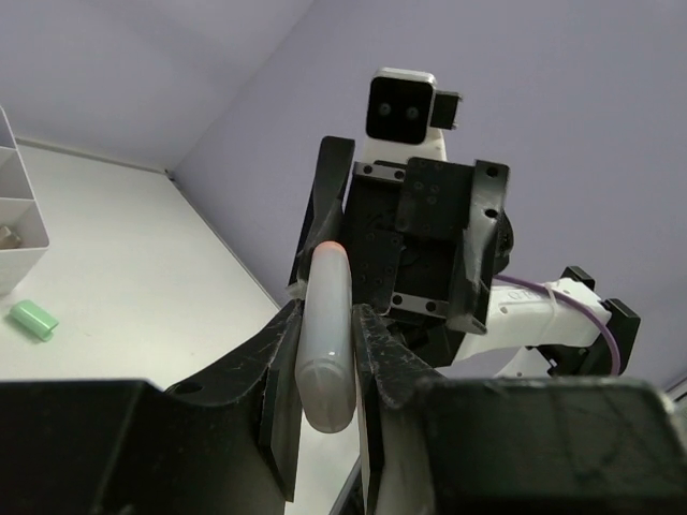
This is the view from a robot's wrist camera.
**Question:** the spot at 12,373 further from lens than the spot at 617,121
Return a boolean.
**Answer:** false

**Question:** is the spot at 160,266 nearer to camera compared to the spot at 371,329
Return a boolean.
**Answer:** false

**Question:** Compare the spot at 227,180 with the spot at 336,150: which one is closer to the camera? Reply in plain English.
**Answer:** Of the spot at 336,150 and the spot at 227,180, the one nearer the lens is the spot at 336,150.

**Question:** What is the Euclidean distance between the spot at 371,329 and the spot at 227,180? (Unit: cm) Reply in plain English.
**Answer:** A string stretched from the spot at 371,329 to the spot at 227,180 would measure 91.8 centimeters.

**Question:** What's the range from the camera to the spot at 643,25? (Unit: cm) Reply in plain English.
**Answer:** In camera coordinates, the spot at 643,25 has a depth of 71.6 centimeters.

